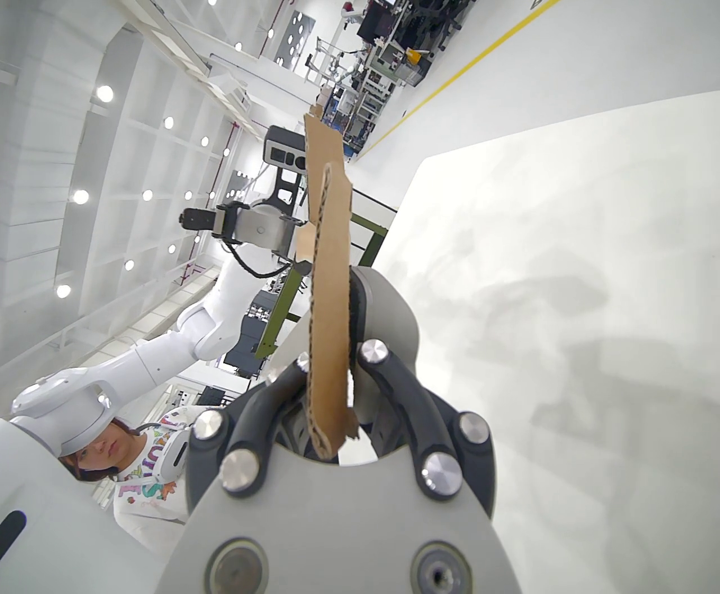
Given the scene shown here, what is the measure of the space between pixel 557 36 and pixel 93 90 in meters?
4.78

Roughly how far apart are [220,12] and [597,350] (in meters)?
5.79

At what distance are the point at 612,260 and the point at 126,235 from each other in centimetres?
585.0

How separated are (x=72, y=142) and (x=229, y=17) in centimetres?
297.7

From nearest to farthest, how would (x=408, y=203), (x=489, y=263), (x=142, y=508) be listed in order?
(x=489, y=263) → (x=408, y=203) → (x=142, y=508)

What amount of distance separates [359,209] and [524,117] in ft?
2.71

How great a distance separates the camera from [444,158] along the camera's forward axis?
0.49 m

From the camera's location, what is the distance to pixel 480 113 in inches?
55.40

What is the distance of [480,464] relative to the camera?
0.06m

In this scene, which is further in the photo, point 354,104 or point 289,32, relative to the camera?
point 289,32

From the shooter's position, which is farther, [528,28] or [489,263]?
[528,28]

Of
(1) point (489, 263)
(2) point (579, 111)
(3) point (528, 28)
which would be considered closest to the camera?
(1) point (489, 263)

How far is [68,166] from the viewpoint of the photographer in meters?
3.16

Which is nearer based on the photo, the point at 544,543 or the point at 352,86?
the point at 544,543

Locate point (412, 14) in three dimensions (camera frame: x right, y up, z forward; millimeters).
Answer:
(487, 2252, 2126)

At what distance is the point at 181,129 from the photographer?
4.47m

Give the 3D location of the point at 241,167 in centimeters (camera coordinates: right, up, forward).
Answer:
(-242.0, 239.4, 561.3)

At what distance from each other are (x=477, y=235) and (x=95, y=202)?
523.6 centimetres

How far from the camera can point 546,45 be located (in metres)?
1.10

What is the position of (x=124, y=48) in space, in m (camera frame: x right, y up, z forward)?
(-2.972, 2.983, 3.065)

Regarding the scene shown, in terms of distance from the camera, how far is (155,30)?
9.174ft

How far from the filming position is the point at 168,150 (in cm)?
441.8

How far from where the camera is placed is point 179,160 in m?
4.74
